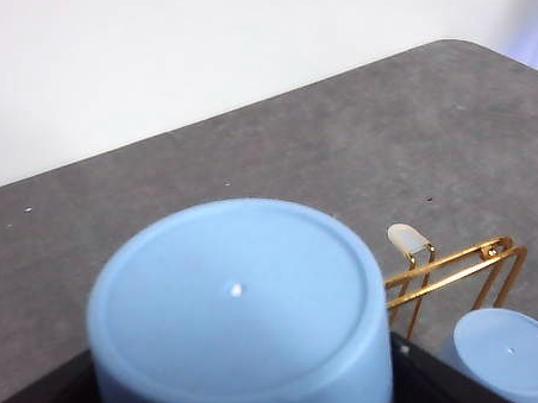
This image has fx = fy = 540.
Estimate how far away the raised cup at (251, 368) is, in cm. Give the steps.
True size ≈ 5.3 cm
Opposite edges: (98, 380), (390, 358)
Apparent size = √((390 − 98)² + (380 − 358)²) = 293 px
Distance from the camera = focal length × true size ÷ apparent size = 540 × 5.3 ÷ 293 = 9.8 cm
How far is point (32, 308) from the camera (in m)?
0.494
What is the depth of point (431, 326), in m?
0.484
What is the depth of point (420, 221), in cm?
58.7
